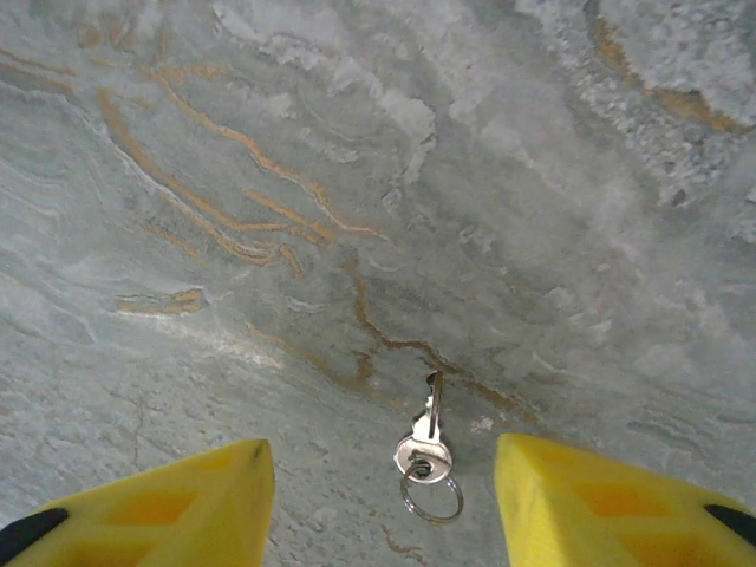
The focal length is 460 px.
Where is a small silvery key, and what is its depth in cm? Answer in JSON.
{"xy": [421, 454], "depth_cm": 11.4}
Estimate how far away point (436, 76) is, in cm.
9.3
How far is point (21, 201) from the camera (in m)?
0.11
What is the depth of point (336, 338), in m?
0.11
